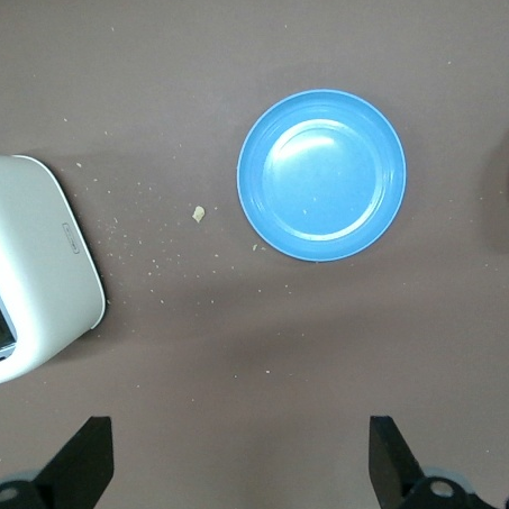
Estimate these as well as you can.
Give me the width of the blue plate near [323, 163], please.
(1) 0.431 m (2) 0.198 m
(2)
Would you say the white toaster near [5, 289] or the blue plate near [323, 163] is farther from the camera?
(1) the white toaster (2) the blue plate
(2)
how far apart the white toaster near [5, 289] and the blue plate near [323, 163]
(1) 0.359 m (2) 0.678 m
(1)
